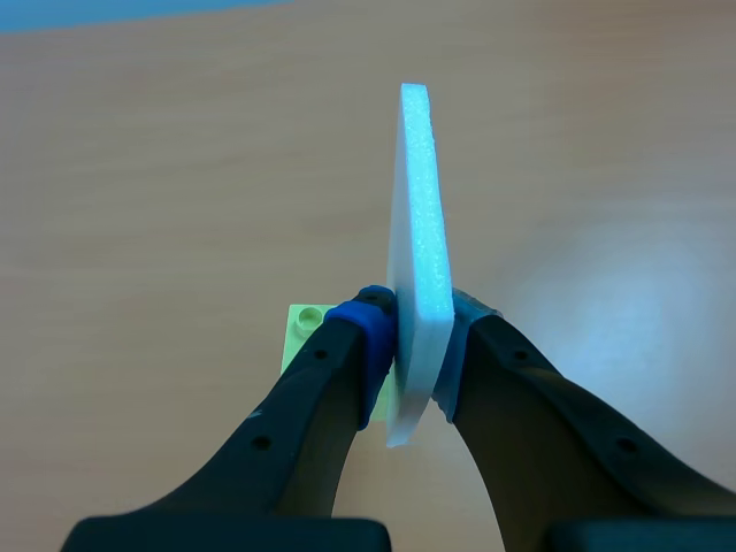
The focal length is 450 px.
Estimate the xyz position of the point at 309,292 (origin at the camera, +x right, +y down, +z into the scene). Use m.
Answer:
(-0.032, 0.004, 0.229)

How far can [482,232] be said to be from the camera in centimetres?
23.8

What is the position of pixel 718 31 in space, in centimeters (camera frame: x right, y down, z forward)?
(23.7, -17.4, 30.8)

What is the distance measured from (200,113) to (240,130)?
0.135 feet

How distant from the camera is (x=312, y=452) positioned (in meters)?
0.072

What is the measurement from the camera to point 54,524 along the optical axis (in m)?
0.182

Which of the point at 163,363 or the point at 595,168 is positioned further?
the point at 595,168

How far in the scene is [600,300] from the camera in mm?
210

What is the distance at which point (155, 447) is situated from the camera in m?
0.195

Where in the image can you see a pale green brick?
[300,332]

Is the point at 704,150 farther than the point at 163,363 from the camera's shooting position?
Yes

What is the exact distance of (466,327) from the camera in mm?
100

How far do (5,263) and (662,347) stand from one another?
35.0cm

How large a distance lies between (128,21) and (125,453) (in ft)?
1.288

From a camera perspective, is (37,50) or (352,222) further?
(37,50)

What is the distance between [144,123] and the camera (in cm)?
32.0

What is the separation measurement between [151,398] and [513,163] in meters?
0.228

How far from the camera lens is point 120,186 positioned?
0.940 feet
